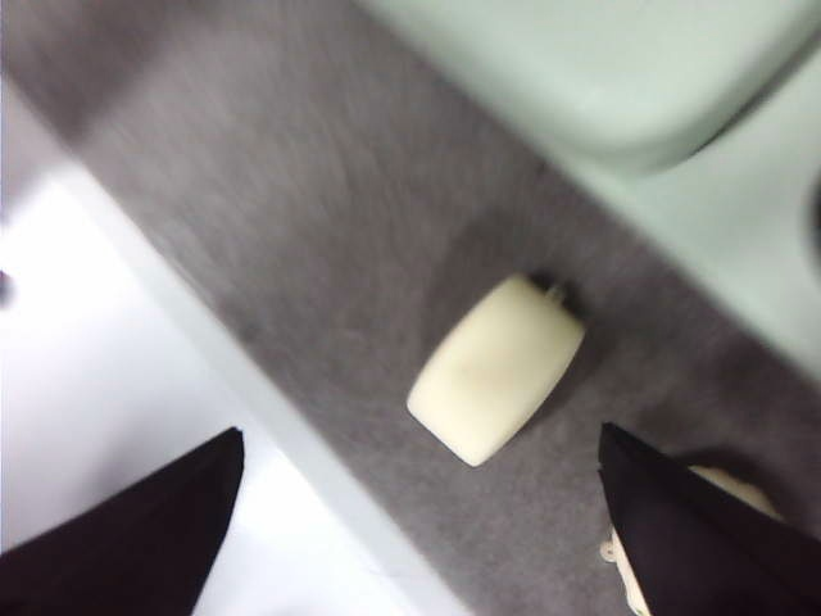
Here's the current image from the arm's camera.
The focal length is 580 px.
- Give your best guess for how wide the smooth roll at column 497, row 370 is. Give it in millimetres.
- 36 mm.
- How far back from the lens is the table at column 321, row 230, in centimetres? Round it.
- 24 cm.
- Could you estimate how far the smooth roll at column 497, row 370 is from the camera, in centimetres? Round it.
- 18 cm.
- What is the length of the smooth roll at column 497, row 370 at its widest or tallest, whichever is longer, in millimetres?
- 69 mm.
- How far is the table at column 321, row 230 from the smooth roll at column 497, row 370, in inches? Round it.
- 4 in.
